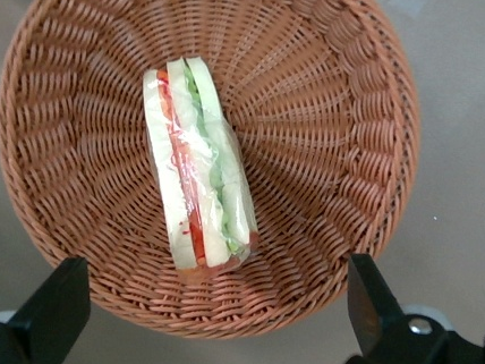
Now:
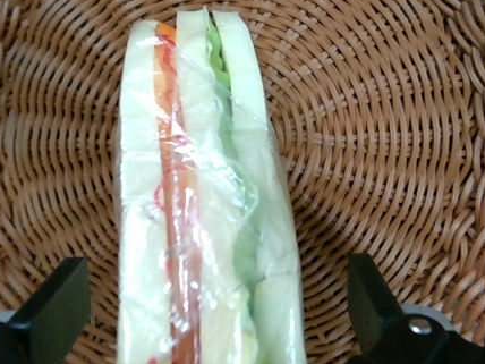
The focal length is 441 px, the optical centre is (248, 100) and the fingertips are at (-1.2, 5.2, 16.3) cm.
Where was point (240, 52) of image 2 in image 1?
[204, 80]
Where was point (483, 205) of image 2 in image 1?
[360, 140]
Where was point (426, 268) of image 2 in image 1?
[338, 182]
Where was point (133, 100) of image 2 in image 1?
[152, 117]
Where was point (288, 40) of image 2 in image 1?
[232, 66]
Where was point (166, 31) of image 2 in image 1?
[162, 75]
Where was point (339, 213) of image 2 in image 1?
[280, 159]
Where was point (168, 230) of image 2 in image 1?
[179, 173]
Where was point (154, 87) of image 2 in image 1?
[161, 108]
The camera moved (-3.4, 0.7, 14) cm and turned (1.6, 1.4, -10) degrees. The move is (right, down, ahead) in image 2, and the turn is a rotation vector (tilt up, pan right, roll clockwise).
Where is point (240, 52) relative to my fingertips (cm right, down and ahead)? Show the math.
In image 1: (204, 80)
Lens distortion: small
Without the rotation = (204, 80) rotated by (-1.6, -1.4, 10) degrees = (196, 84)
Shift in x = 196 - 240 = -44 px
Pixels from centre = 196 - 248 = -52 px
Depth = (focal length * move right - pixels from centre * move ahead) / shift = (441 * (-3.4) - (-52) * 14) / (-44) = (-1499.4 - (-728)) / (-44) = -771.4 / (-44) = 17.5 cm
Right of the camera = (x - centre x) * depth / focal length = (240 - 248) * 17.5 / 441 = -0.3 cm
Down from the camera = (y - centre y) * depth / focal length = (52 - 100) * 17.5 / 441 = -1.9 cm
Offset = (right, down, depth) - fingertips = (-0.3, -1.9, 17.5) - (-1.2, 5.2, 16.3) = (0.9, -7.1, 1.2) cm
Between the fingers? no
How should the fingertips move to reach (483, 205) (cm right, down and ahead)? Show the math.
In image 1: (360, 140)
Lens distortion: small
Without the rotation = (360, 140) rotated by (-1.6, -1.4, 10) degrees = (339, 170)
Shift in x = 339 - 483 = -144 px
Pixels from centre = 339 - 248 = 91 px
Depth = (focal length * move right - pixels from centre * move ahead) / shift = (441 * (-3.4) - 91 * 14) / (-144) = (-1499.4 - 1274) / (-144) = -2773.4 / (-144) = 19.3 cm
Right of the camera = (x - centre x) * depth / focal length = (483 - 248) * 19.3 / 441 = 10.3 cm
Down from the camera = (y - centre y) * depth / focal length = (205 - 100) * 19.3 / 441 = 4.6 cm
Offset = (right, down, depth) - fingertips = (10.3, 4.6, 19.3) - (-1.2, 5.2, 16.3) = (11.5, -0.6, 3.0) cm
Between the fingers? no
